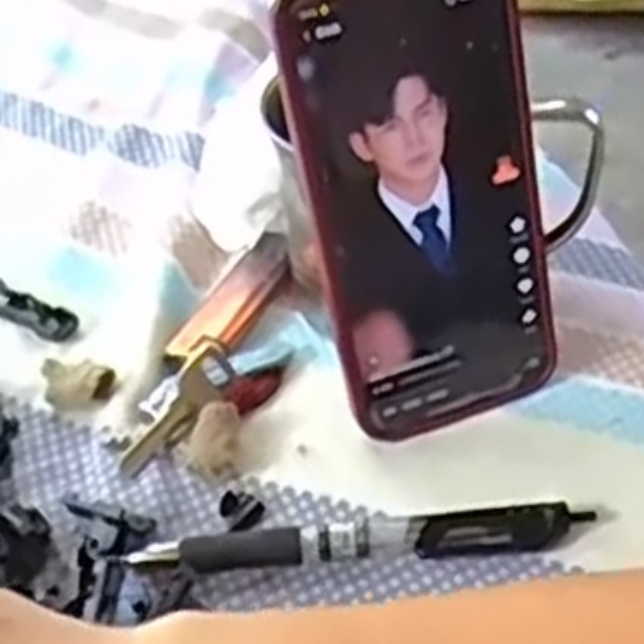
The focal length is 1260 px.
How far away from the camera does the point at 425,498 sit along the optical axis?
1.361 feet

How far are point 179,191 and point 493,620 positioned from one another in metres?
0.30

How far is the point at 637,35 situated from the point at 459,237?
78.79 inches

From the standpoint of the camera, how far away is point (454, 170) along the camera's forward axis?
0.41m

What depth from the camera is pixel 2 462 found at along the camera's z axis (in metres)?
0.46

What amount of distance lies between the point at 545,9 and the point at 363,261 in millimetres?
2005

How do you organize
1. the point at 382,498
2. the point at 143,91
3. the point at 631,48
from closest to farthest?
the point at 382,498, the point at 143,91, the point at 631,48

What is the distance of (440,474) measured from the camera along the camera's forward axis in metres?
0.42

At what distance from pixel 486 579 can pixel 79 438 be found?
0.16 meters

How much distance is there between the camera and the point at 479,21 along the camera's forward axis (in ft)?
1.27

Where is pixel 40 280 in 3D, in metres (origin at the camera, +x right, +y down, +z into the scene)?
(-0.116, -0.017, 0.530)

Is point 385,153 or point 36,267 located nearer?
point 385,153

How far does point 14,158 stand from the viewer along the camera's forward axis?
60.5cm

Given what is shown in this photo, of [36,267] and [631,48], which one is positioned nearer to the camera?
[36,267]

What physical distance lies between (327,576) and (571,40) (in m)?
2.03

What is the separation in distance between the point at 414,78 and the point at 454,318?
86 mm

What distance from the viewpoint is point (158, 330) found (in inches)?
18.98

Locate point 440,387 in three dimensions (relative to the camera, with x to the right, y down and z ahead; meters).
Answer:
(0.041, 0.023, 0.437)

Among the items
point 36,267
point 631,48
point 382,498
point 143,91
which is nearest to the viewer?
point 382,498

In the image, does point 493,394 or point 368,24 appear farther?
point 493,394

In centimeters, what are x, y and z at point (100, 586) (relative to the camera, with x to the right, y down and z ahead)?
(-6.6, 7.9, 38.2)

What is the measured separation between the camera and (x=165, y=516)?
0.42 metres

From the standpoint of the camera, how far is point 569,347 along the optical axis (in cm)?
46.4
